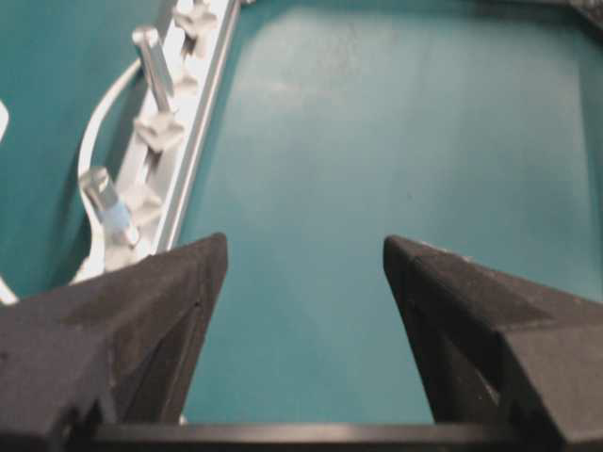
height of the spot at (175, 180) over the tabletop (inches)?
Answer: 1.1
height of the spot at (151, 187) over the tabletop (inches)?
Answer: 1.1
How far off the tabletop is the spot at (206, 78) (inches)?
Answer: 1.0
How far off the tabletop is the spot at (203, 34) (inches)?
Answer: 1.1
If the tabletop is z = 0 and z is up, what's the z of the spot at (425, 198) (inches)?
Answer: 0.0
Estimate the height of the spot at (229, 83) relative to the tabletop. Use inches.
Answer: 0.0
